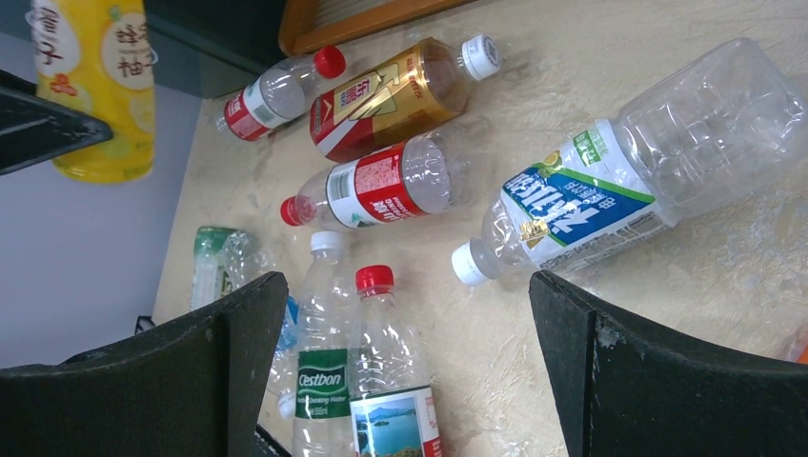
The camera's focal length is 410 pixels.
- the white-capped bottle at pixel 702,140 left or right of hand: right
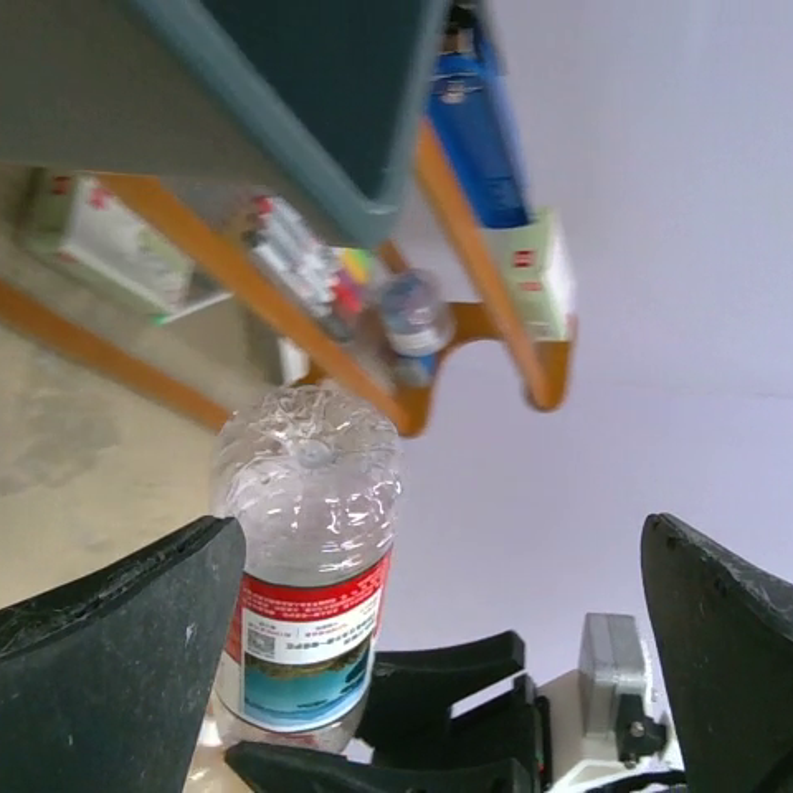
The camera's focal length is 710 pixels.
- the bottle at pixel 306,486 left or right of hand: left
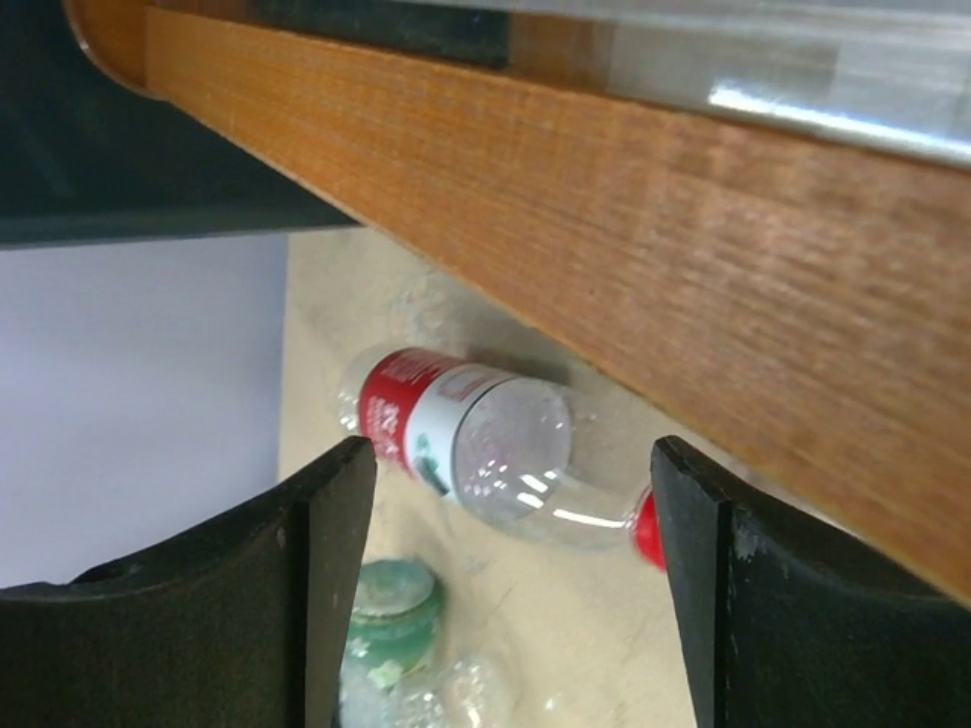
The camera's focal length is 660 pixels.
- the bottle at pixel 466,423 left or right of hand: left
